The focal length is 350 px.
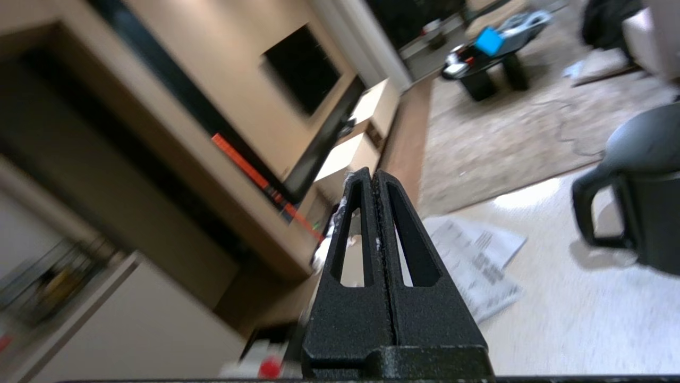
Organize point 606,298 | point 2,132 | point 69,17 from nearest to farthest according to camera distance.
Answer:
point 606,298 → point 69,17 → point 2,132

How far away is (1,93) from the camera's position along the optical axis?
2129 millimetres

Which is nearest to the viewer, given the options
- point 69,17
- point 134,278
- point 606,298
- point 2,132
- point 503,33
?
point 606,298

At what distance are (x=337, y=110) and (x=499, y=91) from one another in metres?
1.626

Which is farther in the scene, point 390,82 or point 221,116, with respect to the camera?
point 390,82

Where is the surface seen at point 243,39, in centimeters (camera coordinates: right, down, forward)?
(-82.6, -132.3, 290.3)

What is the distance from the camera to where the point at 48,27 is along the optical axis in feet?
5.798

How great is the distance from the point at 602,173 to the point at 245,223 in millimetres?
2258

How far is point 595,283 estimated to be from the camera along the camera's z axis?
1.761ft

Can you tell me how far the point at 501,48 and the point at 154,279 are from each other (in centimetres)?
268.6

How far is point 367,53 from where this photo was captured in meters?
4.411

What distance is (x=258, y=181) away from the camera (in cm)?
261.4

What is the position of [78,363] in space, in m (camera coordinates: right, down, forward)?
(-0.972, 0.623, 1.258)

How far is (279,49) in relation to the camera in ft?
10.546

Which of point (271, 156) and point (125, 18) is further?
point (271, 156)

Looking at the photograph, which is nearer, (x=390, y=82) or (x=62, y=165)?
(x=62, y=165)

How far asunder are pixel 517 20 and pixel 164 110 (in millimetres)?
2700

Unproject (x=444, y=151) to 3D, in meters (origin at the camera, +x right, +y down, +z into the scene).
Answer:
(0.862, -0.367, 2.851)

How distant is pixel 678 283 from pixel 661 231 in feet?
0.288

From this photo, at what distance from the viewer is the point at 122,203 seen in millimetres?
2375

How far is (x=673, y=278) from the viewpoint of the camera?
0.477 m

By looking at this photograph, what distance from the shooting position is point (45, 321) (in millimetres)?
1373

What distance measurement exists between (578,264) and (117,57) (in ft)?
7.725
